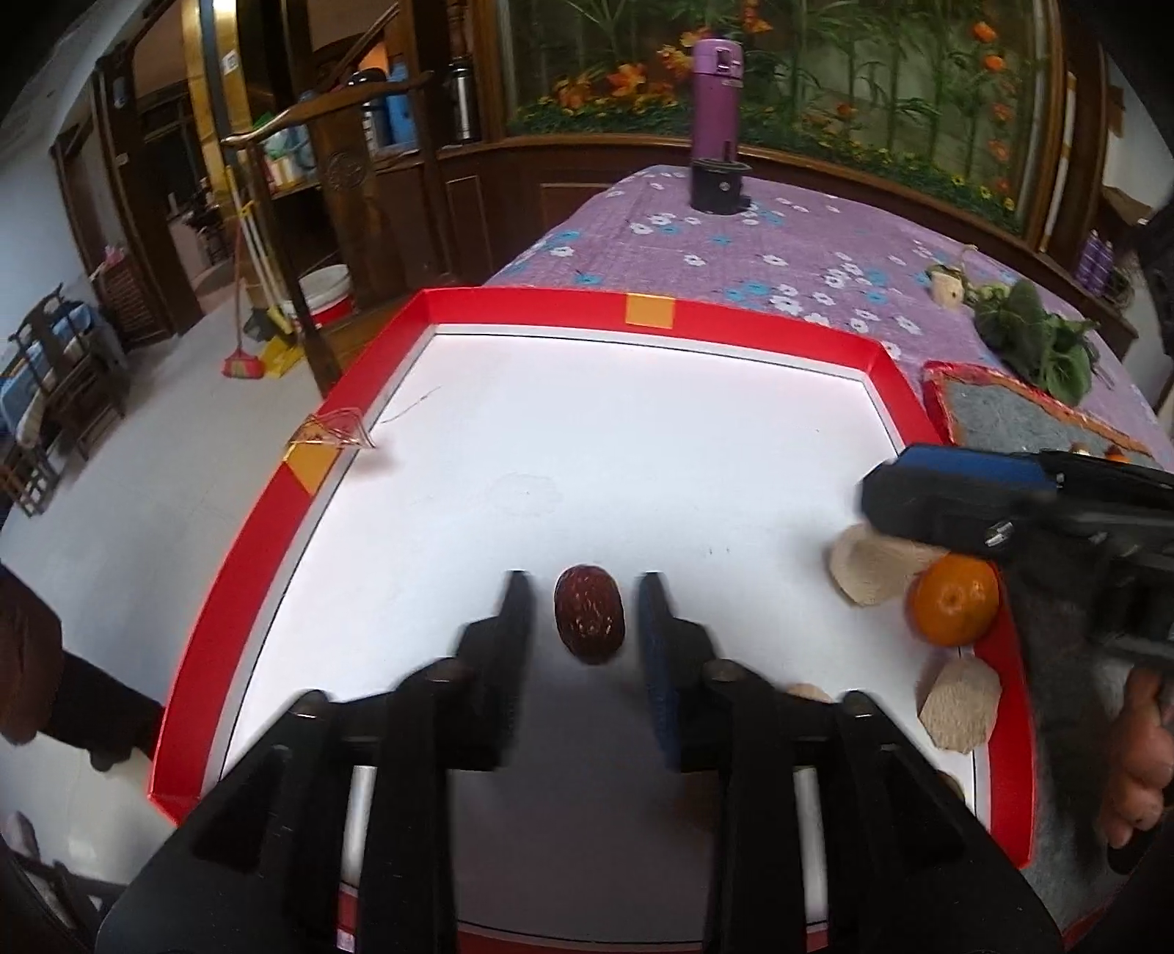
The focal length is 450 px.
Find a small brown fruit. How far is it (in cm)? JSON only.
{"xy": [588, 607], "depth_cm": 11.7}
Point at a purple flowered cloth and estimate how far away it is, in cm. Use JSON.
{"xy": [805, 256], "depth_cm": 35.6}
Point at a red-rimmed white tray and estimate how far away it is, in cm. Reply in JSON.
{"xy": [695, 442], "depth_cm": 18.4}
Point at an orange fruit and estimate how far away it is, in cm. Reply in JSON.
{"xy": [955, 594], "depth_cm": 11.0}
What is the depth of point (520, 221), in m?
1.31
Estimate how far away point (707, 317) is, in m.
0.22
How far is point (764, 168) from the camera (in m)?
0.99
